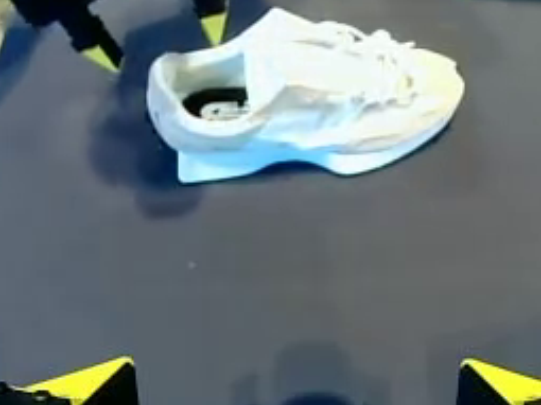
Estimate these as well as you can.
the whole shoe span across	0.13 meters
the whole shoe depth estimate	0.33 meters
